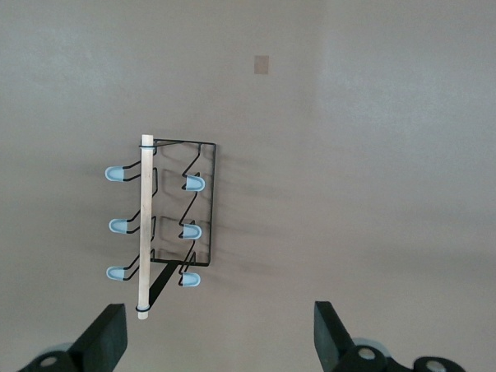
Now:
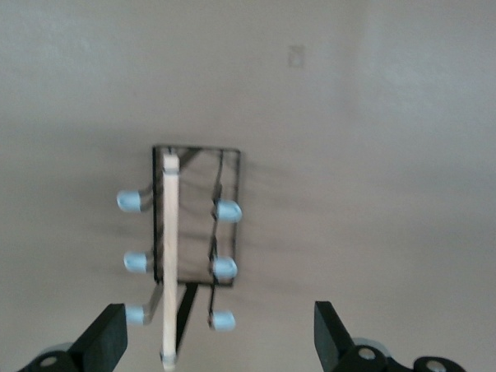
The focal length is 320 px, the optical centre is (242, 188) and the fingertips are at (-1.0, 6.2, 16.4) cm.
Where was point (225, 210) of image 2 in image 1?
[192, 181]
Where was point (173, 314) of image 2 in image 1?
[147, 270]
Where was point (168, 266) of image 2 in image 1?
[143, 225]
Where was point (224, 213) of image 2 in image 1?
[191, 184]
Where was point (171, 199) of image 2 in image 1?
[146, 168]
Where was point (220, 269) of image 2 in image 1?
[188, 233]
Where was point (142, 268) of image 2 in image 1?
[123, 230]
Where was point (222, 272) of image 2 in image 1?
[190, 235]
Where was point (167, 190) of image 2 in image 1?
[143, 161]
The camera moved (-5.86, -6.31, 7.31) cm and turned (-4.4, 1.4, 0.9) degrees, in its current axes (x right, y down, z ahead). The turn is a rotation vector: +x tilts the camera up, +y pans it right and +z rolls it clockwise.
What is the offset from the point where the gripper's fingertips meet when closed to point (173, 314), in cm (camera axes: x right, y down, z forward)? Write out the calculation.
In image 1: (147, 270)
Lens distortion: small
With the camera's turn undone = (147, 270) rotated by (4.4, -1.4, -0.9) degrees = (141, 246)
Disparity in y = 246 − 314 = -68 px
Pixels from centre = 246 − 188 = 58 px
Depth = (focal length × move down − pixels from centre × move ahead) ÷ disparity = (320 × (-6.31) − 58 × 7.31) ÷ (-68) = (-2019.2 − 423.98) ÷ (-68) = -2443.18 ÷ (-68) = 35.9 cm
Right of the camera ≈ -7.8 cm
Down from the camera ≈ 14.3 cm
From the fingertips = (right, down, depth) − fingertips = (-7.8, 14.3, 35.9) − (-1.0, 6.2, 16.4) = (-6.8, 8.1, 19.5) cm
Between the fingers? no
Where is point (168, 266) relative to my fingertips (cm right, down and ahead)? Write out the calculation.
In image 1: (143, 225)
Lens distortion: small
With the camera's turn undone = (143, 225) rotated by (4.4, -1.4, -0.9) degrees = (135, 202)
Disparity in y = 202 − 266 = -64 px
Pixels from centre = 202 − 188 = 14 px
Depth = (focal length × move down − pixels from centre × move ahead) ÷ disparity = (320 × (-6.31) − 14 × 7.31) ÷ (-64) = (-2019.2 − 102.34) ÷ (-64) = -2121.54 ÷ (-64) = 33.1 cm
Right of the camera = (x − centre x) × depth ÷ focal length = (168 − 242) × 33.1 ÷ 320 = -7.7 cm
Down from the camera = (y − centre y) × depth ÷ focal length = (266 − 188) × 33.1 ÷ 320 = 8.1 cm
From the fingertips = (right, down, depth) − fingertips = (-7.7, 8.1, 33.1) − (-1.0, 6.2, 16.4) = (-6.7, 1.9, 16.7) cm
Between the fingers? no
